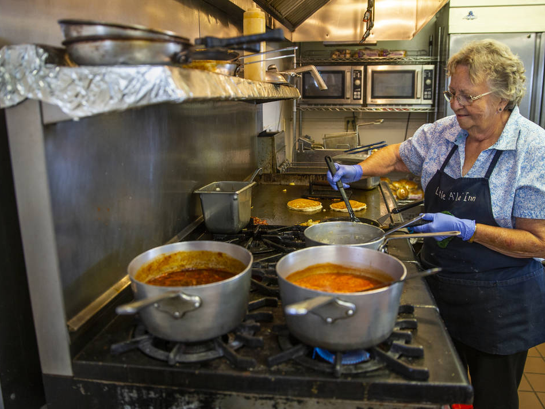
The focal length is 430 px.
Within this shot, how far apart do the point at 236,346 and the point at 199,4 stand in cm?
172

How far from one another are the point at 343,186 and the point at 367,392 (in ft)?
4.73

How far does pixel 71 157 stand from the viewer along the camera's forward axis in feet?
3.73

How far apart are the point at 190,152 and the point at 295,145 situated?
130 inches

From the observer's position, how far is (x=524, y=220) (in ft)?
5.34

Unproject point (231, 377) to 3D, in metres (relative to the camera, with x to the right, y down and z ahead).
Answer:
(-0.10, 0.42, 1.03)

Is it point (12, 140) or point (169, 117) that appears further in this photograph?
point (169, 117)

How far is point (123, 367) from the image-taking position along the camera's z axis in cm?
108

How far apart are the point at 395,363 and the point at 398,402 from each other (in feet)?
0.29

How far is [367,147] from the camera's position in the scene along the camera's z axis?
336 cm

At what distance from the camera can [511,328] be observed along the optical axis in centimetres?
177

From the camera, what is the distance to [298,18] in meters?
3.87

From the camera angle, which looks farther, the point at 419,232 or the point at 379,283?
the point at 419,232

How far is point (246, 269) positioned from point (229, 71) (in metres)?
0.65

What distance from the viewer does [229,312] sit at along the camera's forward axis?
3.60 ft

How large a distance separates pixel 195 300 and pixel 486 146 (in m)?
1.39

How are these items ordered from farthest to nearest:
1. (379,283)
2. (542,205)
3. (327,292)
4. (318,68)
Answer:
(318,68), (542,205), (379,283), (327,292)

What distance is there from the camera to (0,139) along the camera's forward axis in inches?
43.4

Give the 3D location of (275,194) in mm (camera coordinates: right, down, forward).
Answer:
(19, -71, 3082)

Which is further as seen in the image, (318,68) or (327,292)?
(318,68)

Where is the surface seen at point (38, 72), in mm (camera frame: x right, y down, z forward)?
(-509, -288, 939)

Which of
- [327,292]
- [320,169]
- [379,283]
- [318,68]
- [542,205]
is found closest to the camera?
[327,292]

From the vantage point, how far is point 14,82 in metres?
0.95
